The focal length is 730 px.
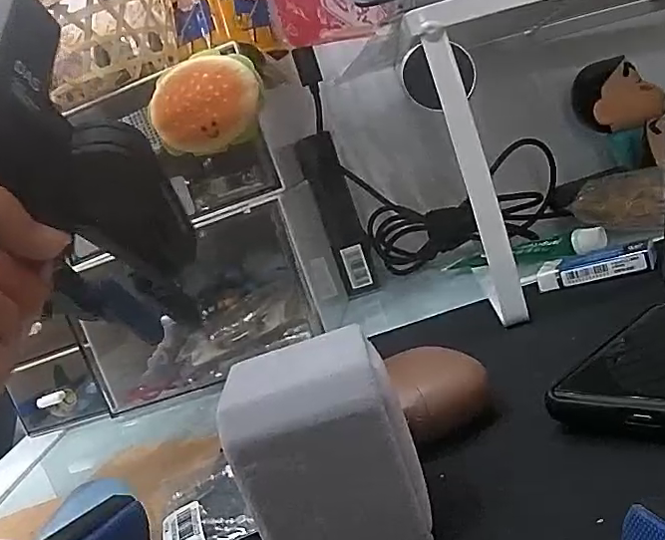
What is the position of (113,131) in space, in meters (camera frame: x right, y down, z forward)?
(-0.088, -0.057, 0.286)

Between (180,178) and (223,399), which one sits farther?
(180,178)

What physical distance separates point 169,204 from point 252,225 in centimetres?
12.4

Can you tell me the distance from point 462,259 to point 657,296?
210 mm

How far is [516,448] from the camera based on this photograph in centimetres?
21.6

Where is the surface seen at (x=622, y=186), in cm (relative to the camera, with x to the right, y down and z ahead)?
(18.0, -5.4, 43.6)

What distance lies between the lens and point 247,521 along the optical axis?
8.81 inches

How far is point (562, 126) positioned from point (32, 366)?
436 mm

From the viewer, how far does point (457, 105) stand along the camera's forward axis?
319 mm

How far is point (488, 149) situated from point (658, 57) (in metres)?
0.164

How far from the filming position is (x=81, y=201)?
0.286 metres

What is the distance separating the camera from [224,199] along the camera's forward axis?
434mm

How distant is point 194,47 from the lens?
0.486 m

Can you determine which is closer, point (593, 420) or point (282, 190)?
point (593, 420)

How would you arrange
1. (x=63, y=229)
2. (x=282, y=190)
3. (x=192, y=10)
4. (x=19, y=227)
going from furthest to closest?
(x=192, y=10), (x=282, y=190), (x=63, y=229), (x=19, y=227)

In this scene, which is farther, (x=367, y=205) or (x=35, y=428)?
(x=367, y=205)

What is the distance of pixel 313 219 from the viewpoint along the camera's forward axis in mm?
493

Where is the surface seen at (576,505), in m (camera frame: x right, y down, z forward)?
(0.062, 0.060, 0.175)

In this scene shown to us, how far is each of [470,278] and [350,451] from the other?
0.313 m

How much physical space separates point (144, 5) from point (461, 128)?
0.223 metres

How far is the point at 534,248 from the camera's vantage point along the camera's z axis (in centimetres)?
45.7

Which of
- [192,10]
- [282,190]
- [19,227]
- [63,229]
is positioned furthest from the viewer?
[192,10]

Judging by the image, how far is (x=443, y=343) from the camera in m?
0.354
